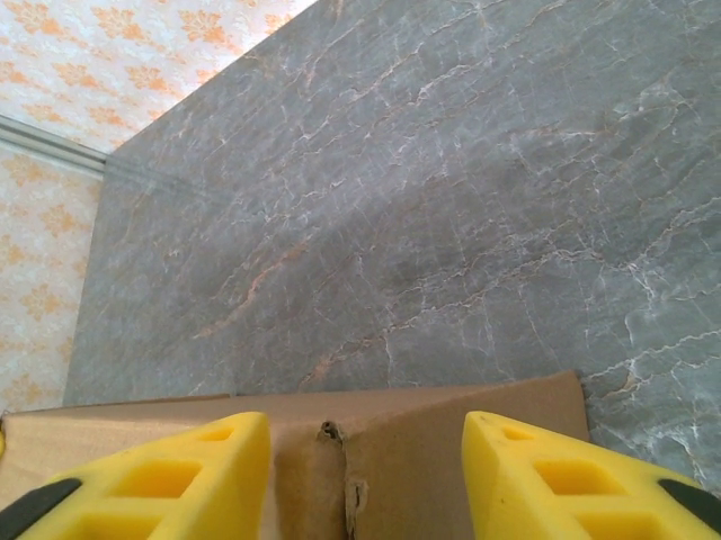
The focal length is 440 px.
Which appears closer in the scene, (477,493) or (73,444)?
(477,493)

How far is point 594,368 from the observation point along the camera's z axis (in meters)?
0.204

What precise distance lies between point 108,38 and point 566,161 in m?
0.539

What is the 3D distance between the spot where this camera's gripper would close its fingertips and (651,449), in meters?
0.157

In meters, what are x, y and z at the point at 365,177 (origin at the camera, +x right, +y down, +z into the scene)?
(0.000, -0.066, 0.327)

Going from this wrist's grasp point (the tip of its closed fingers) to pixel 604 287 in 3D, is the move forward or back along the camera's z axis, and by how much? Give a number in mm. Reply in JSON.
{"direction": "forward", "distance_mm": 115}

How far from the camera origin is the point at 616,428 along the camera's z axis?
7.62 inches

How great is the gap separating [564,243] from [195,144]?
0.451 m

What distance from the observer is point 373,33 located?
35.5 cm

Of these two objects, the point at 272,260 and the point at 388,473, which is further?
the point at 272,260

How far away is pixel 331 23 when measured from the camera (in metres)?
0.396

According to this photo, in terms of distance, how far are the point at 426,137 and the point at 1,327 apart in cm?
72.5

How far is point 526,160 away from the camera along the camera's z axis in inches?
9.73

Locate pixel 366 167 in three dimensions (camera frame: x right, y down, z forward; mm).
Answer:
(1, -74, 329)

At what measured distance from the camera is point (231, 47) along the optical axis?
0.518m

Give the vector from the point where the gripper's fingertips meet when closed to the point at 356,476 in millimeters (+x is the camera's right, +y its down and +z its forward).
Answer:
(-2, 8, -3)

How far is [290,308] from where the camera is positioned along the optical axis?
35.2 centimetres

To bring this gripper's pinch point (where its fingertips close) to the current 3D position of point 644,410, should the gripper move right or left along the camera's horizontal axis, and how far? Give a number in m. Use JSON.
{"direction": "right", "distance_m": 0.121}

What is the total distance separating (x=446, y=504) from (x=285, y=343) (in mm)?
253

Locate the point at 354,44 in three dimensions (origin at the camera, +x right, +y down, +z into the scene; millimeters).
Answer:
(-9, -187, 369)

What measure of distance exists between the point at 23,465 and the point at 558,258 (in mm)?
290

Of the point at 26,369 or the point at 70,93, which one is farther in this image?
the point at 26,369

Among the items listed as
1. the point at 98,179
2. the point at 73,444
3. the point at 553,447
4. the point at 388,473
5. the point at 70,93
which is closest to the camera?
the point at 553,447

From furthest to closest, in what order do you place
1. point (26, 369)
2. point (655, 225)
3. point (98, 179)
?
1. point (98, 179)
2. point (26, 369)
3. point (655, 225)

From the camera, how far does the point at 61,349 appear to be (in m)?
0.721

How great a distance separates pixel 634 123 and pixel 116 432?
0.259m

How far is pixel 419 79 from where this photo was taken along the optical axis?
312mm
